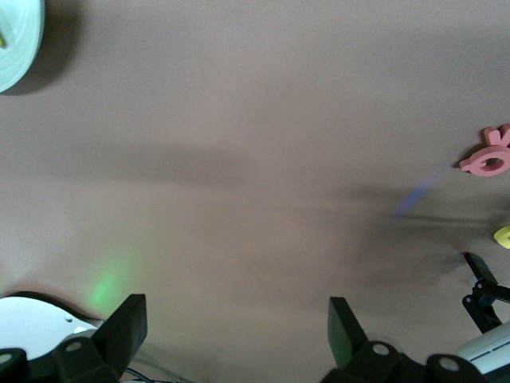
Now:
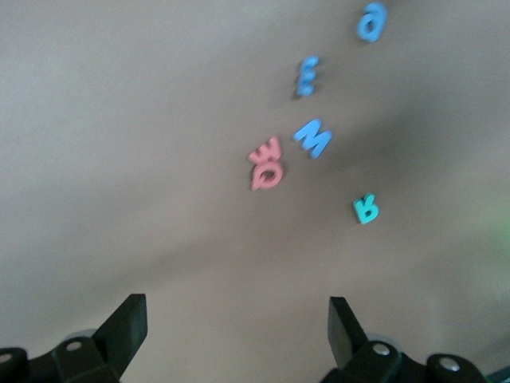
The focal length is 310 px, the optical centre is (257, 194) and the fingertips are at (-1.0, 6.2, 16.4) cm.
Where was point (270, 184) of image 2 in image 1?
[487, 172]
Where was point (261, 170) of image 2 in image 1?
[492, 155]
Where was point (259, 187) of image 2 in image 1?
[471, 171]
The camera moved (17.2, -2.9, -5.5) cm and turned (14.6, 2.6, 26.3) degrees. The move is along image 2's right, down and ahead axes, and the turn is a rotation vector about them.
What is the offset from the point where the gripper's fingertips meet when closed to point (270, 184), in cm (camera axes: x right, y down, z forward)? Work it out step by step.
Same point in image 1: (487, 172)
Lens distortion: small
Without the rotation = (487, 172) rotated by (-14.6, -2.6, -26.3) degrees = (447, 156)
Parallax in x = 447 - 270 = 177 px
Pixels from centre = 447 - 257 = 190 px
Depth = (focal length * move right - pixels from centre * move ahead) / parallax = (310 * 17.2 - 190 * (-5.5)) / 177 = (5332 - (-1045)) / 177 = 6377 / 177 = 36.0 cm
Right of the camera = (x - centre x) * depth / focal length = (270 - 257) * 36.0 / 310 = 1.5 cm
Down from the camera = (y - centre y) * depth / focal length = (184 - 194) * 36.0 / 310 = -1.2 cm
From the fingertips = (right, down, depth) - fingertips = (1.5, -1.2, 36.0) - (-1.0, 6.2, 16.4) = (2.5, -7.4, 19.6) cm
Between the fingers? no
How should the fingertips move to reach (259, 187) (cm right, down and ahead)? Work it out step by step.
Same point in image 1: (471, 171)
Lens distortion: small
Without the rotation = (471, 171) rotated by (-14.6, -2.6, -26.3) degrees = (433, 162)
Parallax in x = 433 - 259 = 174 px
Pixels from centre = 433 - 257 = 176 px
Depth = (focal length * move right - pixels from centre * move ahead) / parallax = (310 * 17.2 - 176 * (-5.5)) / 174 = (5332 - (-968)) / 174 = 6300 / 174 = 36.2 cm
Right of the camera = (x - centre x) * depth / focal length = (259 - 257) * 36.2 / 310 = 0.2 cm
Down from the camera = (y - centre y) * depth / focal length = (187 - 194) * 36.2 / 310 = -0.8 cm
From the fingertips = (right, down, depth) - fingertips = (0.2, -0.8, 36.2) - (-1.0, 6.2, 16.4) = (1.2, -7.0, 19.8) cm
Between the fingers? no
